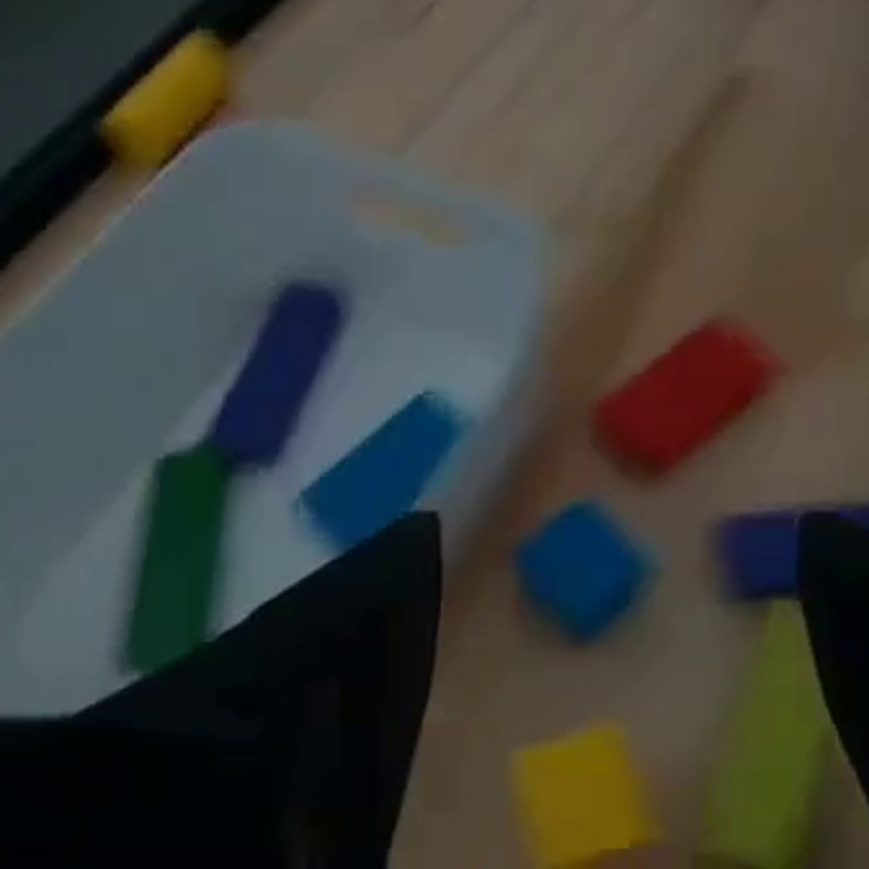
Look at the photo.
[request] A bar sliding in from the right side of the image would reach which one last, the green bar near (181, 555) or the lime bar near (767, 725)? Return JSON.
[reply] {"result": "the green bar"}
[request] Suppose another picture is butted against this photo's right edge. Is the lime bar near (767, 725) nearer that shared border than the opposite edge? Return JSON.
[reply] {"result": "yes"}
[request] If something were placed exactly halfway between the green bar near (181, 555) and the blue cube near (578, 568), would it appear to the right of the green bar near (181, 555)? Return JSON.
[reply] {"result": "yes"}
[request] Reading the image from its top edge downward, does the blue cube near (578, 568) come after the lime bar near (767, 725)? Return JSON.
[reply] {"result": "no"}
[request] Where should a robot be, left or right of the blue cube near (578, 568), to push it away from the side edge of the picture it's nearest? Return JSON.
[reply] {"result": "right"}
